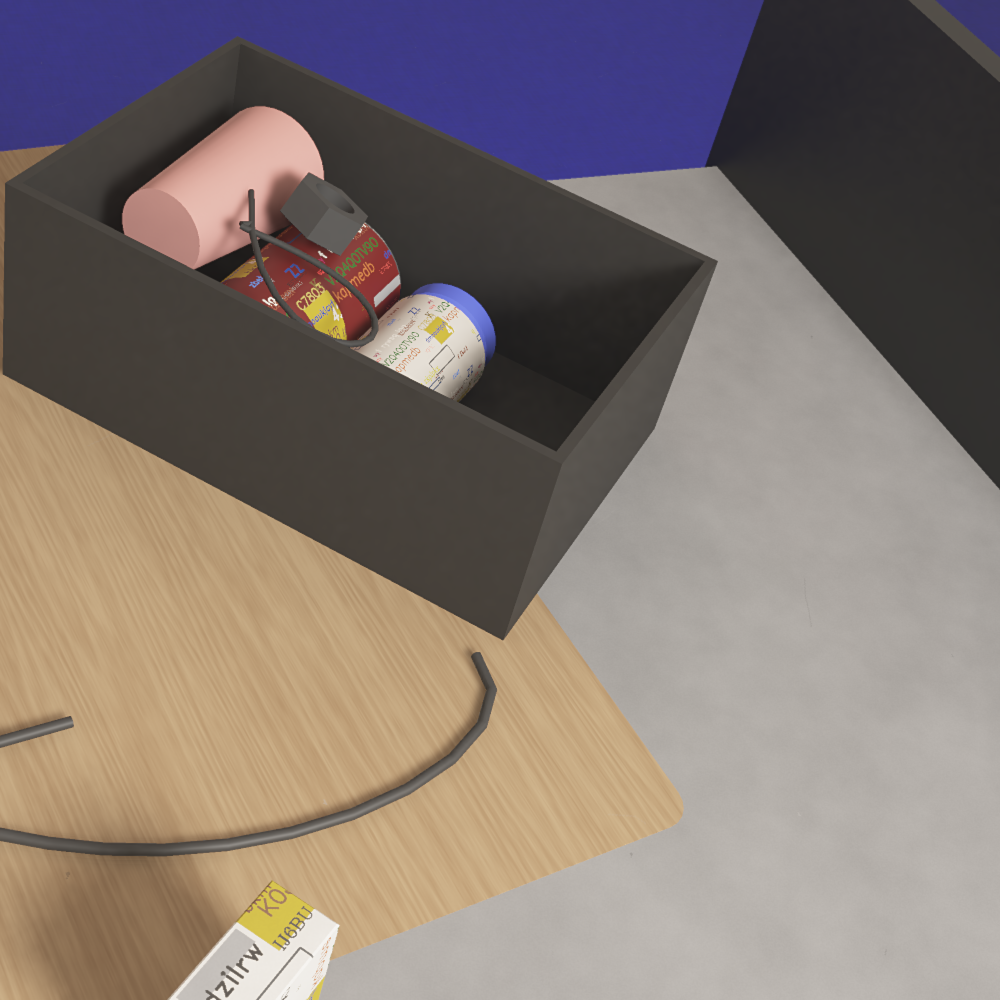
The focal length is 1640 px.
**What's the camera's distance to the nut at x=324, y=214?**
~84 cm

**What's the camera's distance to the cup at x=219, y=186?**
~84 cm

**What's the camera's distance to the spot at pixel x=536, y=245?**
~90 cm

**What's the camera's distance to the spot at pixel x=31, y=263?**
~80 cm

